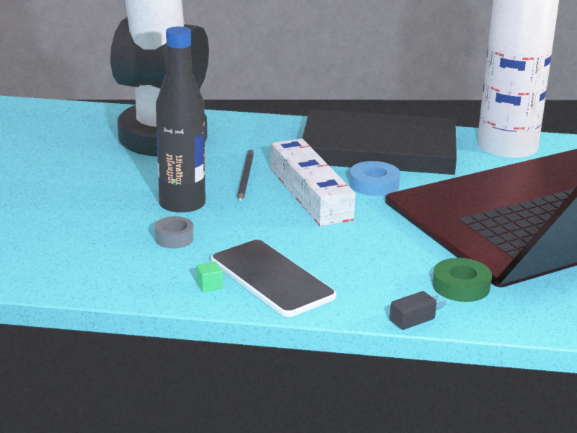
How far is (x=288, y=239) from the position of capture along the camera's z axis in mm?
1381

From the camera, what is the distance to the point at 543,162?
1567 millimetres

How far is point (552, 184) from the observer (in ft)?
4.940

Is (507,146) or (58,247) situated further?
(507,146)

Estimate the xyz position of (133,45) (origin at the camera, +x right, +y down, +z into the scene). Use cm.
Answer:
(-21.1, -23.2, 153.5)

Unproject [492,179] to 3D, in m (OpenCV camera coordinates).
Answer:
(0.274, -0.050, 1.515)

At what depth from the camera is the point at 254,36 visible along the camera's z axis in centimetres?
414.7

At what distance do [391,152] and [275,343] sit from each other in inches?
16.72

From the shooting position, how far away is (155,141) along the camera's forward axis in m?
1.566

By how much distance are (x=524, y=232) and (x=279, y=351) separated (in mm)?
1496

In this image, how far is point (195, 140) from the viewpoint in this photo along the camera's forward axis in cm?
139.6

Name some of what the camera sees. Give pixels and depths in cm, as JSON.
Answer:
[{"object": "bottle", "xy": [180, 129], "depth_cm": 138.1}]

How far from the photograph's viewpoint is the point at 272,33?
4146 millimetres

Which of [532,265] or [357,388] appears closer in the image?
[532,265]

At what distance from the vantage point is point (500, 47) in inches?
60.83

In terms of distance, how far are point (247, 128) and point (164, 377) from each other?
1.177 m

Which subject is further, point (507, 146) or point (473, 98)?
point (473, 98)

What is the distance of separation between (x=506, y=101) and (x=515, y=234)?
10.46 inches
